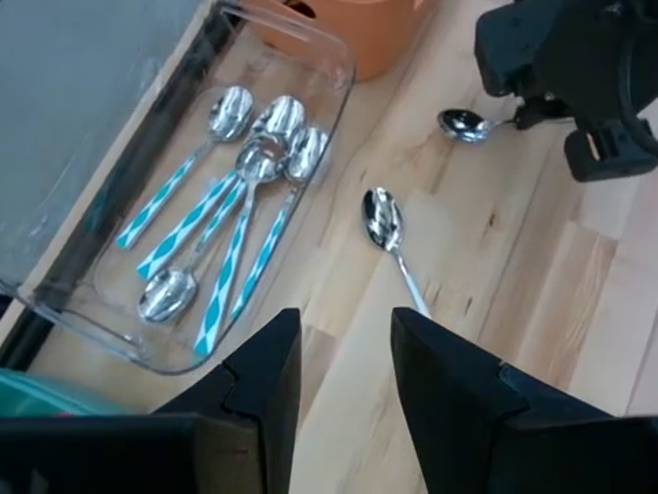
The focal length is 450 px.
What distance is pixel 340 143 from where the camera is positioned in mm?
408

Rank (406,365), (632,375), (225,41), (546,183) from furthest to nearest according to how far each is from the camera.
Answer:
(225,41), (546,183), (632,375), (406,365)

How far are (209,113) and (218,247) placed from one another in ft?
0.436

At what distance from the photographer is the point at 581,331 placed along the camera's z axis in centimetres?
36.2

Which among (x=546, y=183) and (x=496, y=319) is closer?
(x=496, y=319)

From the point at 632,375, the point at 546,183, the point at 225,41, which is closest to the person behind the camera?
the point at 632,375

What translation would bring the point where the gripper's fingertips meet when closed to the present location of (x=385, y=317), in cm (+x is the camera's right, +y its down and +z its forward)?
(4.2, 3.7, 25.6)

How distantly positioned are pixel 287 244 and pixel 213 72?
19.0 cm

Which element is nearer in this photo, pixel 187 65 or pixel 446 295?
pixel 446 295

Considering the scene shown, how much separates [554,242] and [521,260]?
0.108 feet

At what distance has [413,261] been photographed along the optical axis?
378mm

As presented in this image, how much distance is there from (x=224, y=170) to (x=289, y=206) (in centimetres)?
7.0

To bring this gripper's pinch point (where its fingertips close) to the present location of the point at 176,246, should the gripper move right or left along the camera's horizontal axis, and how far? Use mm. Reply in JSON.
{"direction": "left", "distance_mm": 134}

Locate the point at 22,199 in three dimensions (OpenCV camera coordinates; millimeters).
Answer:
(-916, -142, 1271)

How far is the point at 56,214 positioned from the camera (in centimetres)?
39.1

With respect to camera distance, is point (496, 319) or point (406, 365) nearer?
point (406, 365)

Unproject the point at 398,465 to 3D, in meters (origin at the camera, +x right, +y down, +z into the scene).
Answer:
(0.052, 0.166, 0.336)

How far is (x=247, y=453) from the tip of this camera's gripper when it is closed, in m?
0.061

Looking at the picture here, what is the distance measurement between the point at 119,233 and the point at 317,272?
0.178 m

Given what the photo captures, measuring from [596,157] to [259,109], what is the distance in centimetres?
27.7

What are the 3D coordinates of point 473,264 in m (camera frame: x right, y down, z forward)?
(0.120, 0.014, 0.377)

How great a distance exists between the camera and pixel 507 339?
1.183 ft

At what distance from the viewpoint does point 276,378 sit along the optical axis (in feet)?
0.225

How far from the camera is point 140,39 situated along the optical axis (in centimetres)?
140.8

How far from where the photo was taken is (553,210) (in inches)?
15.33

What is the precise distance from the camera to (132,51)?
4.582 feet

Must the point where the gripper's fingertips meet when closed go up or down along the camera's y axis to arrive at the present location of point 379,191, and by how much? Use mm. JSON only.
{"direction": "up", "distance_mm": 66}
